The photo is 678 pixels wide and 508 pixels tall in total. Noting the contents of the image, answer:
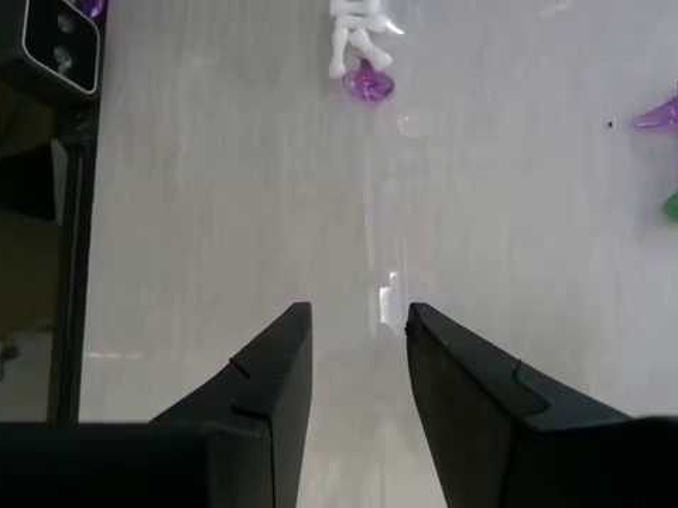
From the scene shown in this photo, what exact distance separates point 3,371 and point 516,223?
933mm

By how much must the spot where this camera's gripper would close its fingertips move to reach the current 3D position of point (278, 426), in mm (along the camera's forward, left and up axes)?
(-48, 16, -6)

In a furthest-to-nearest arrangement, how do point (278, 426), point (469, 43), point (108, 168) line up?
1. point (108, 168)
2. point (469, 43)
3. point (278, 426)

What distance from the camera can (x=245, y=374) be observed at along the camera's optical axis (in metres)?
0.07

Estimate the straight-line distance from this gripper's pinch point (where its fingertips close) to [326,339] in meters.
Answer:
0.09

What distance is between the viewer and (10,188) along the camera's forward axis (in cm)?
64.7

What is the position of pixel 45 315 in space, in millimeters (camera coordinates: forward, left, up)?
(547, 357, -75)

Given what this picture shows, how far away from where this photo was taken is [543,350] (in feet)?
0.60

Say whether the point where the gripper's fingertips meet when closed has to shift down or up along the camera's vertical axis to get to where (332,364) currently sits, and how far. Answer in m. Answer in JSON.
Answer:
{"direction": "down", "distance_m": 0.030}

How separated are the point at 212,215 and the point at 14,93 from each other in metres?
0.54

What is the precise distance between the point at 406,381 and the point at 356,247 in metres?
0.06

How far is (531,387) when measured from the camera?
69 millimetres

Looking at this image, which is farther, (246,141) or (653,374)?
(246,141)

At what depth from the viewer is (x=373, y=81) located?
0.21m

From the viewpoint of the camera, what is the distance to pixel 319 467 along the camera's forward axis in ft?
0.63

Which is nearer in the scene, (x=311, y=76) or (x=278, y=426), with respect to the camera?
(x=278, y=426)

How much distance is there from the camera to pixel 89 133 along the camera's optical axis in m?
0.24

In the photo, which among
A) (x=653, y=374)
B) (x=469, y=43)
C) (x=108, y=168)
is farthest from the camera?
(x=108, y=168)

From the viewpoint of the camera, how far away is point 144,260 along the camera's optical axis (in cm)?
22.3

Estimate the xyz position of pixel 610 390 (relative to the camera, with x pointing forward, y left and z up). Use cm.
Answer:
(17.5, -10.2, -5.1)

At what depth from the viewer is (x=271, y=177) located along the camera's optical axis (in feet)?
0.71

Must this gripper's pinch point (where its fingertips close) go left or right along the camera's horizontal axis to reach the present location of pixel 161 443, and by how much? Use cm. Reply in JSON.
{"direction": "left", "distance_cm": 2.1}

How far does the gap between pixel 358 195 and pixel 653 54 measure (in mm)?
136

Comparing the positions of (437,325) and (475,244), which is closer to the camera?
(437,325)

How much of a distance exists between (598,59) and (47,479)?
0.23 meters

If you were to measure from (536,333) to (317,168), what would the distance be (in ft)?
0.39

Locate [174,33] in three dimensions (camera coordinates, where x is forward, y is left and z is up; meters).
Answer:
(0.242, 0.089, 0.119)
